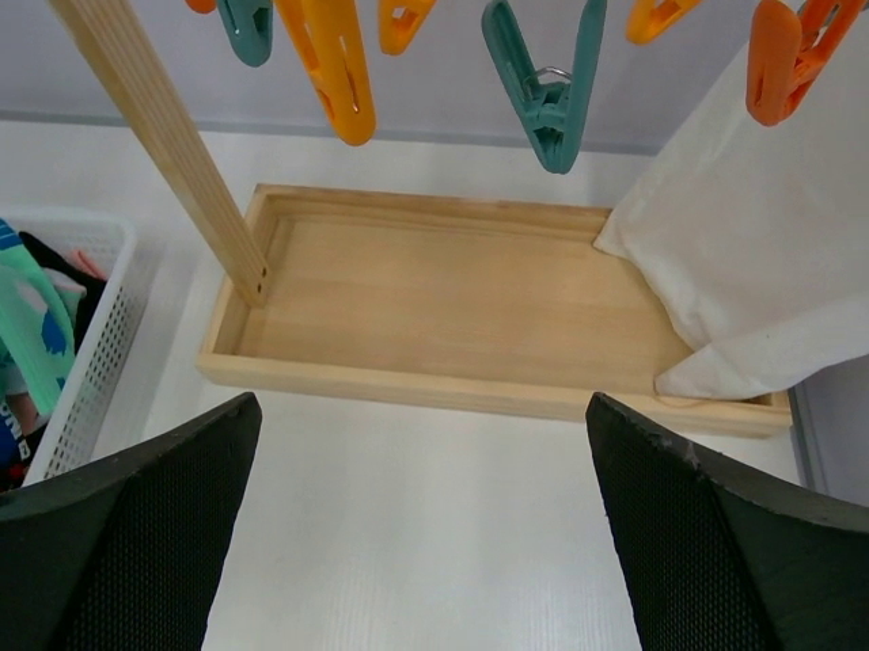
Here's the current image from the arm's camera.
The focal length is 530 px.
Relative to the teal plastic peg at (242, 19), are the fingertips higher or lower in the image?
lower
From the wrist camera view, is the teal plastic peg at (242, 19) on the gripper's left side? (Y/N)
Y
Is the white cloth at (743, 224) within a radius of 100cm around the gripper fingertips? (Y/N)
Y
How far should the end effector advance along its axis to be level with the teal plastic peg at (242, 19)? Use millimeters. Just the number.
137
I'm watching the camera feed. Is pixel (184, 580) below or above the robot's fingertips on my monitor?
below
